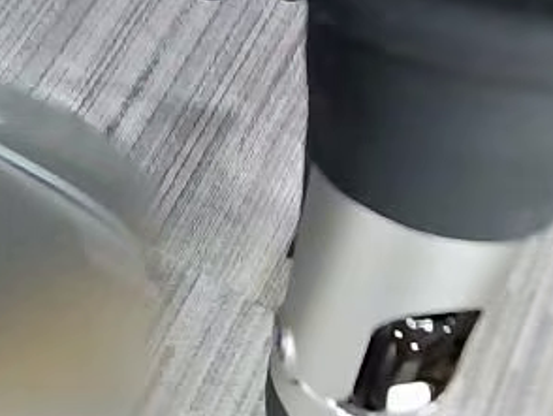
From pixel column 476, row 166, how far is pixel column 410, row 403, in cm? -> approx. 6.7 centimeters
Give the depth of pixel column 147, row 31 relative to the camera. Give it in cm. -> approx. 51.7 centimeters
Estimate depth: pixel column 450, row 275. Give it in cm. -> approx. 8.9 centimeters
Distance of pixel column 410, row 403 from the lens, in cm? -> approx. 12.5 centimeters
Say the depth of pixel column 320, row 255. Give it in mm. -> approx. 102 millimeters
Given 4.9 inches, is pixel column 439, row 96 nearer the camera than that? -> yes
